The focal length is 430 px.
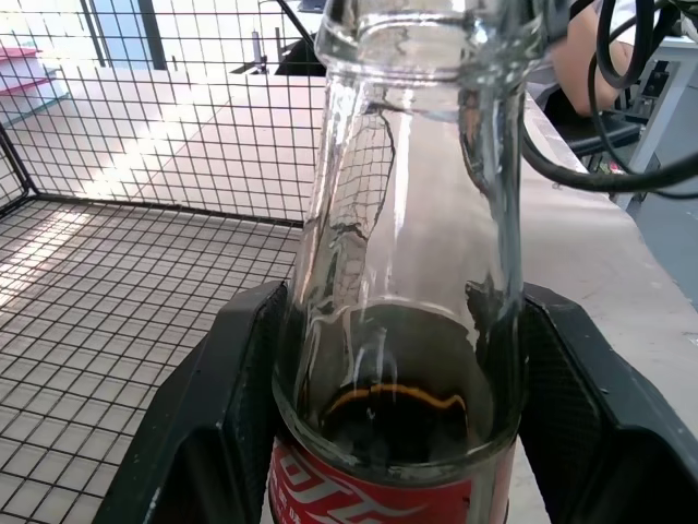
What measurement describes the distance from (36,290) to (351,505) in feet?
0.91

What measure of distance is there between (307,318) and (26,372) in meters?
0.22

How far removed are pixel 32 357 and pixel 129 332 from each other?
0.157ft

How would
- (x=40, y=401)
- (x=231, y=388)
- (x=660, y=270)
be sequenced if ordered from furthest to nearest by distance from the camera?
(x=660, y=270) > (x=40, y=401) > (x=231, y=388)

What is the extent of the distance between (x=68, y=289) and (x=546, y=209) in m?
0.34

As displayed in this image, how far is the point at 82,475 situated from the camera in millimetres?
177

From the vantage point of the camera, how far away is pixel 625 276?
0.27m

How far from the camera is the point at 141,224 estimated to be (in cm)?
32.1

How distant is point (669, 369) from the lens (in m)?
0.21

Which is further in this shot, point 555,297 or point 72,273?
point 72,273

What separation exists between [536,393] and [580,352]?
0.040 feet

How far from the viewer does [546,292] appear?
0.08 metres

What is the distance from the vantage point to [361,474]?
6.5cm

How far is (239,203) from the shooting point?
338 mm

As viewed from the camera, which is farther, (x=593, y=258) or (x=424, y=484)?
(x=593, y=258)

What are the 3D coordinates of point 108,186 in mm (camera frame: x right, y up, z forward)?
(-205, 66, 366)

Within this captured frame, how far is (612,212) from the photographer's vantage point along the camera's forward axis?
0.33 meters

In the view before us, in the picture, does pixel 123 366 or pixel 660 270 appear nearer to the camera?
pixel 123 366

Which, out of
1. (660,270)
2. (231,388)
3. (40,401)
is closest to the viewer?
(231,388)

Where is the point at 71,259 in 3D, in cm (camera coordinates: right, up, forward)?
(-18.8, 0.3, 29.1)

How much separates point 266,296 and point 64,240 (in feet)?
0.97

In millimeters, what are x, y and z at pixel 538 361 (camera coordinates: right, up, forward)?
(32, -17, 74)

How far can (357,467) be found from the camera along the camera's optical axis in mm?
66
